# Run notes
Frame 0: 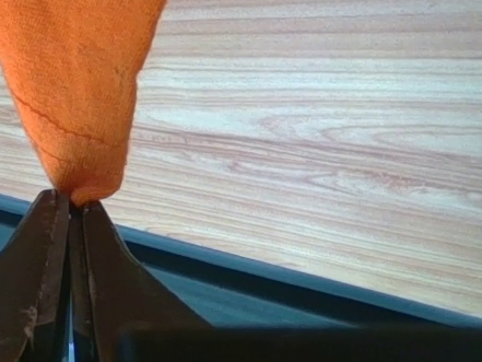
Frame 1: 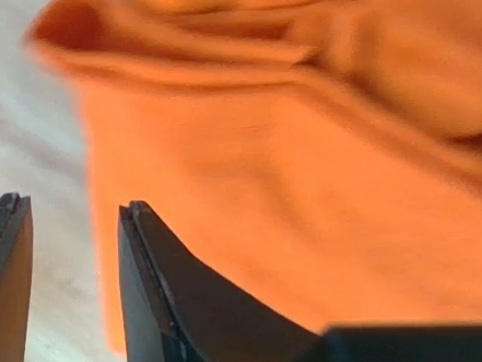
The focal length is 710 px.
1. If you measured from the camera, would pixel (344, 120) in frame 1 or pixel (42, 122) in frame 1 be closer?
Pixel (344, 120) in frame 1.
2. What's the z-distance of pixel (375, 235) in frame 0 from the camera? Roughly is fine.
245 millimeters.
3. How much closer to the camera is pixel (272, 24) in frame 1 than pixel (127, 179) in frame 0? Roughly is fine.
88 millimeters.
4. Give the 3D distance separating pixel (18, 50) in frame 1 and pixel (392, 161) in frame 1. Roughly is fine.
177 millimeters.
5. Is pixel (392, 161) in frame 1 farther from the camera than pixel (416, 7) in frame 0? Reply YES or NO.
YES.
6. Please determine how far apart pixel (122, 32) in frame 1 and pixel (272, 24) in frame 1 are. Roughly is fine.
48 millimeters.
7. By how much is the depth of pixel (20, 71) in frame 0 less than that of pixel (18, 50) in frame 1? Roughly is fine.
174 millimeters.
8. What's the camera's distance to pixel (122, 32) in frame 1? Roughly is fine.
222 millimeters.
